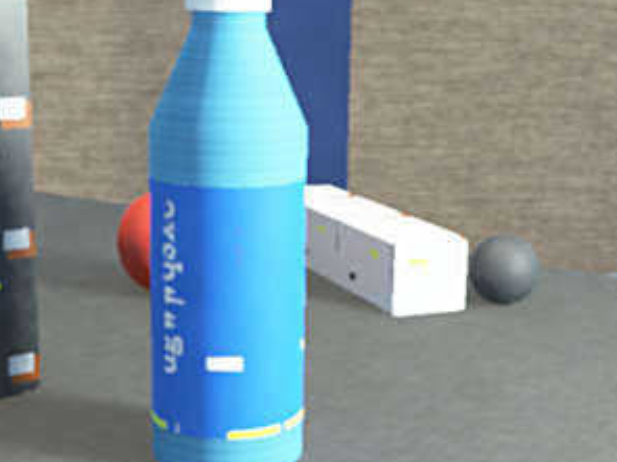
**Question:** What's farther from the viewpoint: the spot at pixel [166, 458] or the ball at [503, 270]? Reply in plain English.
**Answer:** I'd go with the ball at [503, 270].

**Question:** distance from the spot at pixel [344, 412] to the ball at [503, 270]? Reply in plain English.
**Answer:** They're about 0.191 m apart.

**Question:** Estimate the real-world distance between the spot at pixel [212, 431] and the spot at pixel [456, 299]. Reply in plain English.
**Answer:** It's about 0.269 m.

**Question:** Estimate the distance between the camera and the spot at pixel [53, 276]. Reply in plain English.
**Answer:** Close to 0.747 m.

